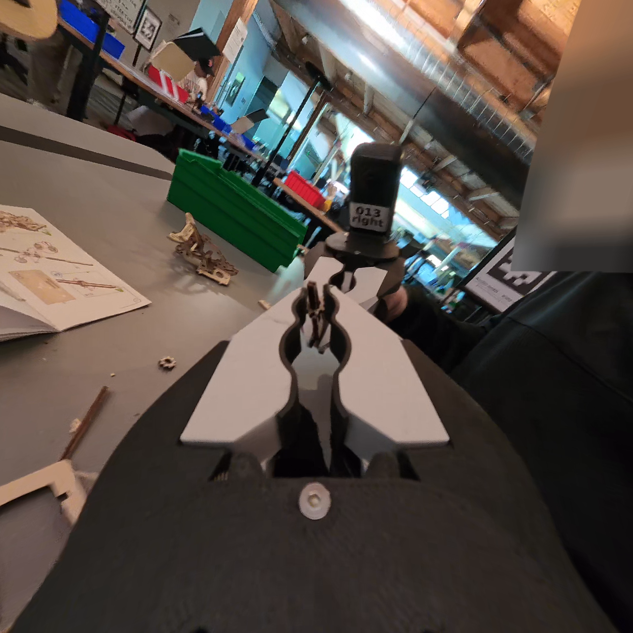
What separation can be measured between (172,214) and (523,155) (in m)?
4.275

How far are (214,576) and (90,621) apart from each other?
16 millimetres

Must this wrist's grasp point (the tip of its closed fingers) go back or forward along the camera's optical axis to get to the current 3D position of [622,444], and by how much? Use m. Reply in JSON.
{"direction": "forward", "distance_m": 0.023}

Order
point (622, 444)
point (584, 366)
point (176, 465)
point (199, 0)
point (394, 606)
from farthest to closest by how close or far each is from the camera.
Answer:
point (199, 0) → point (584, 366) → point (622, 444) → point (176, 465) → point (394, 606)

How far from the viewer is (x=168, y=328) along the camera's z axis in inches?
10.99

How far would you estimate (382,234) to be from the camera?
0.276 meters

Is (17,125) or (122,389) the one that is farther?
(17,125)

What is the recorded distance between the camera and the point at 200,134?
251.8 centimetres

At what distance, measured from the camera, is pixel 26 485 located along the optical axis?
13.3 cm

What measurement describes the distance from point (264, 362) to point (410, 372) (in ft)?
0.150

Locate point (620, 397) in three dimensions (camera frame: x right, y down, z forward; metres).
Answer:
(0.214, 0.057, 0.187)

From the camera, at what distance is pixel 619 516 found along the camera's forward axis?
0.161 meters

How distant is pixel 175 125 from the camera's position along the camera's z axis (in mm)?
2680

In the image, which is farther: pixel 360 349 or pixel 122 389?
pixel 122 389

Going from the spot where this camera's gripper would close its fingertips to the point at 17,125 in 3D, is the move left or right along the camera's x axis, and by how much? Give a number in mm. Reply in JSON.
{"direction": "left", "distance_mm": 463}

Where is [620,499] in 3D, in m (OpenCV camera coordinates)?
(0.187, 0.113, 0.163)

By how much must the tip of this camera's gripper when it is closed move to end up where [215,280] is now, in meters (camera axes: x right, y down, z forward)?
(-0.156, -0.041, 0.258)

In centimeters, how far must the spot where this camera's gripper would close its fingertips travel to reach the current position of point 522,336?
23.5

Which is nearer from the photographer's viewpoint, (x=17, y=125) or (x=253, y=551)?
(x=253, y=551)

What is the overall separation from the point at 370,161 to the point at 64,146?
0.549 meters

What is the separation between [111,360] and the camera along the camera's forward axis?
0.215 meters

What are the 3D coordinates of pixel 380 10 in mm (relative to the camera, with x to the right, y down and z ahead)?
(692, -3318, 2881)

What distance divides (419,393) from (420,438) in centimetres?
1.4

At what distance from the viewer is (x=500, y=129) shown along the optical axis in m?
3.152

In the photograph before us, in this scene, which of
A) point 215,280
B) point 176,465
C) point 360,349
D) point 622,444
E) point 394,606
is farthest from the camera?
point 215,280

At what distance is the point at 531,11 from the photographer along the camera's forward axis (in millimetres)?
2684

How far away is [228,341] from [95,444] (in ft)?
0.484
